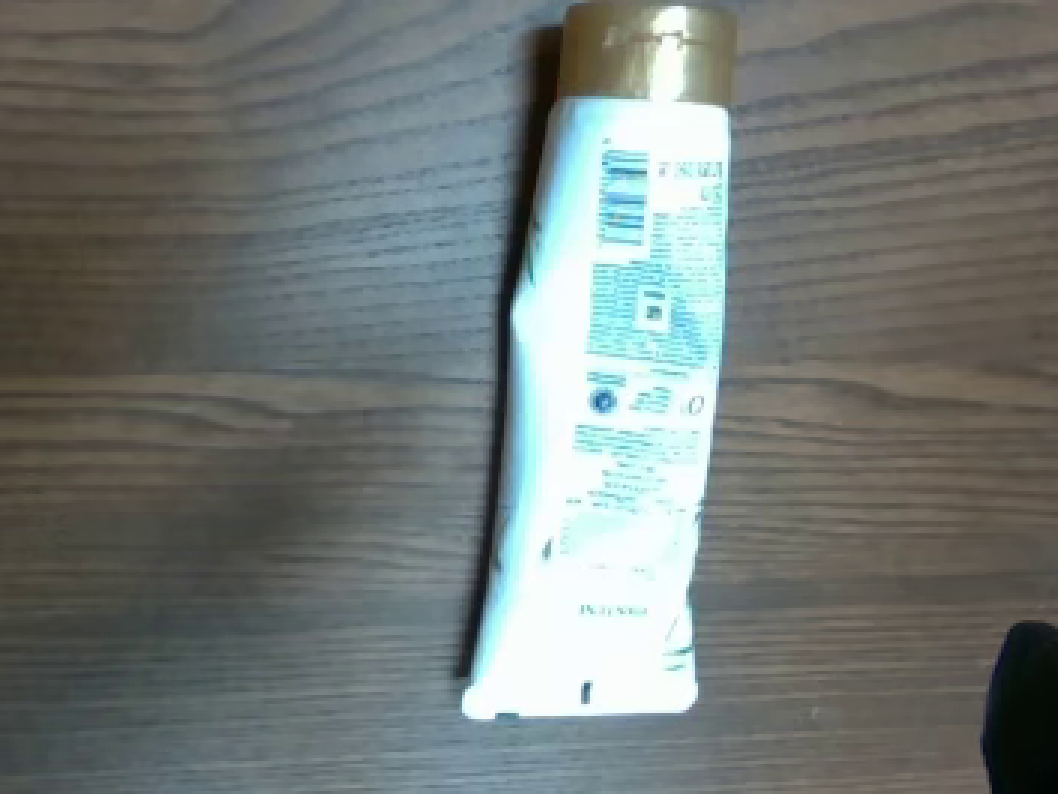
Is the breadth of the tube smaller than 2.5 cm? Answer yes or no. no
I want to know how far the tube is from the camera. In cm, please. approximately 28.7 cm
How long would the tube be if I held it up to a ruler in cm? approximately 20.5 cm
